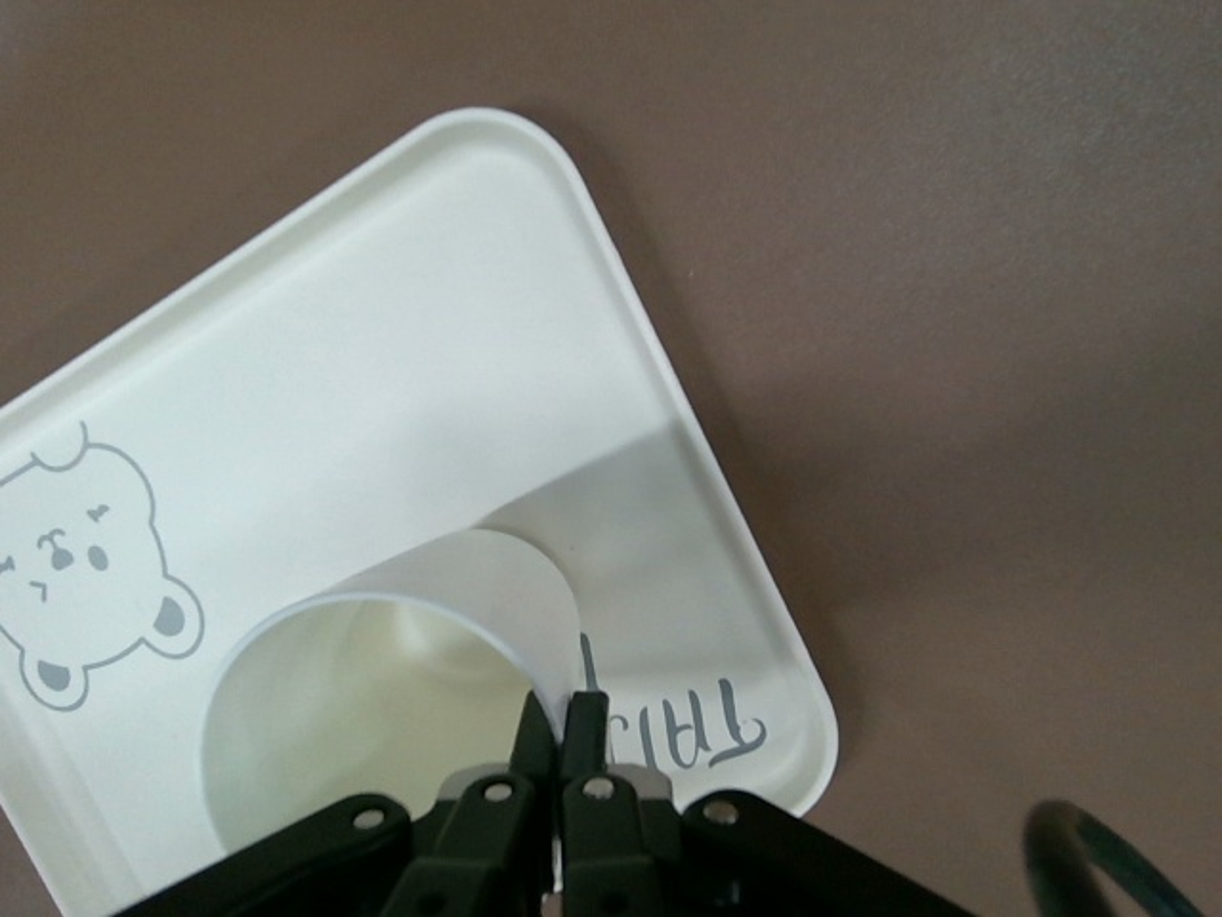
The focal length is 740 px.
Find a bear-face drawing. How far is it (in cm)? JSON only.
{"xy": [90, 593], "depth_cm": 26.5}
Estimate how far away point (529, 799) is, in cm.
11.6
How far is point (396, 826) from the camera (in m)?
0.109
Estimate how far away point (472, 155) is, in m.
0.205
